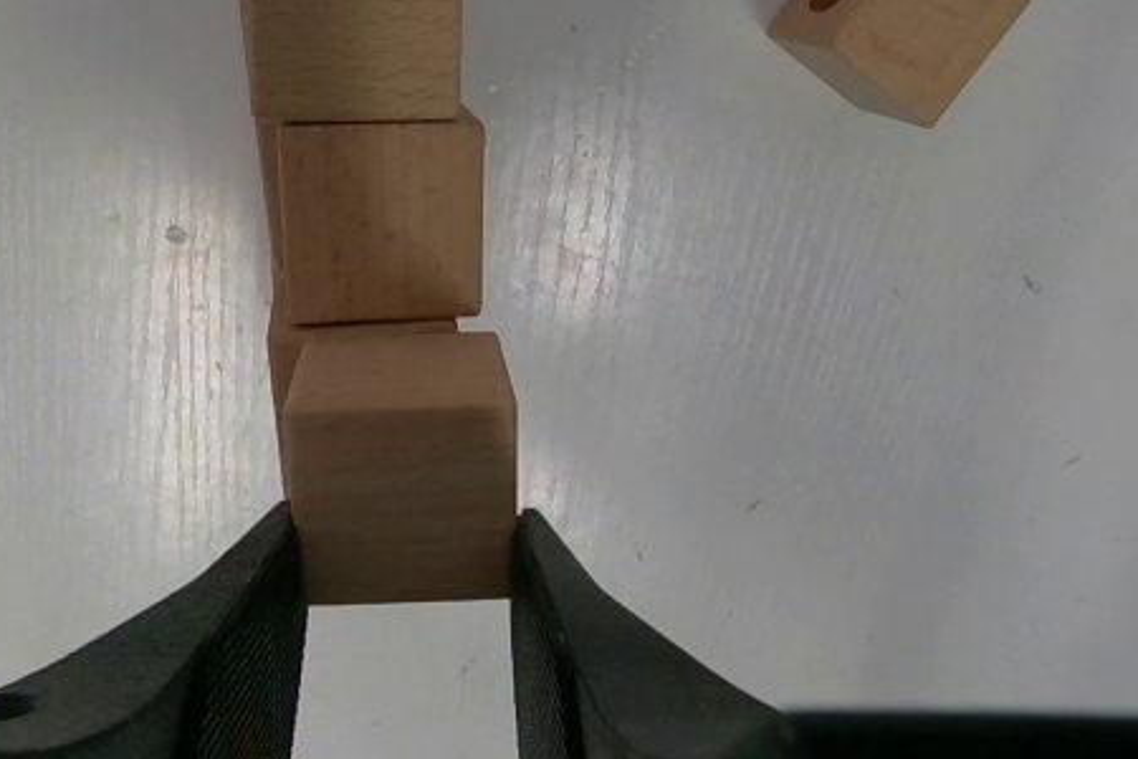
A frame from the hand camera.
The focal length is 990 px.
Hey, can you tell me if the tan cube near <378, 198> is narrower than 2.8 inches? (yes/no)
Yes.
To place the tan cube near <378, 198> at the horizontal centre of the image, should we move it left or right?
right
